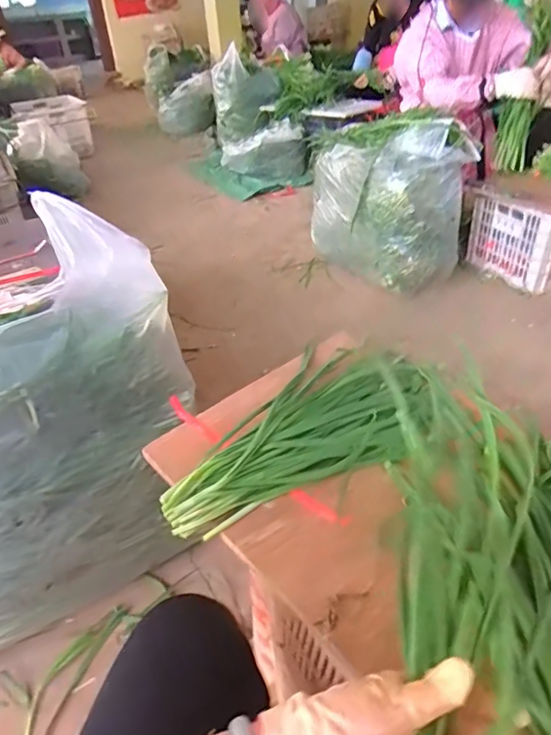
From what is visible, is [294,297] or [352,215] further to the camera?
[294,297]

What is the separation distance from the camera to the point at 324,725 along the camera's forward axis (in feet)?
1.033

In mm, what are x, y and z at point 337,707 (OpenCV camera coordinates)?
(40, 222, 331)

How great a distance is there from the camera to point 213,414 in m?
0.740

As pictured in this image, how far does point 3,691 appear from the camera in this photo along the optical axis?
2.604 ft

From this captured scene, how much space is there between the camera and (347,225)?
69.83 inches

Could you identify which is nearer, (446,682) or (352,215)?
(446,682)

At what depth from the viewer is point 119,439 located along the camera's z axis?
2.668ft

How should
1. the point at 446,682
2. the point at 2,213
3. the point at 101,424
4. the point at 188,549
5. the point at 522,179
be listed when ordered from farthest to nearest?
the point at 2,213 → the point at 522,179 → the point at 188,549 → the point at 101,424 → the point at 446,682

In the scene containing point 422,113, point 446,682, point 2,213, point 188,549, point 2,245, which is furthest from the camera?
point 2,213

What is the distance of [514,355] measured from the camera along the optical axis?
4.524ft

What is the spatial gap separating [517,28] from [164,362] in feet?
5.928

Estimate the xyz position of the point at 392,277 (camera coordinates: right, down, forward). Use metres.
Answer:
(0.393, -0.302, 1.704)

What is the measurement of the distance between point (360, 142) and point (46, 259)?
3.483 ft

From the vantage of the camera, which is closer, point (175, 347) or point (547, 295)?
point (175, 347)

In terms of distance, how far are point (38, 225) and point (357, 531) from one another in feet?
3.926

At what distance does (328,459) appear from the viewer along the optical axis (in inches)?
24.22

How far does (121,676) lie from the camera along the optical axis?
0.437 m

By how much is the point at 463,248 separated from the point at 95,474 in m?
1.691

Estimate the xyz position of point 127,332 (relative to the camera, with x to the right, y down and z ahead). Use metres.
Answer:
(-0.232, -0.055, 0.793)

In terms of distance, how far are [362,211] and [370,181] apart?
9.7 cm

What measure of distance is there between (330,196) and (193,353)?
2.552ft

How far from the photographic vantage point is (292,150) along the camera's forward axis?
2.703m
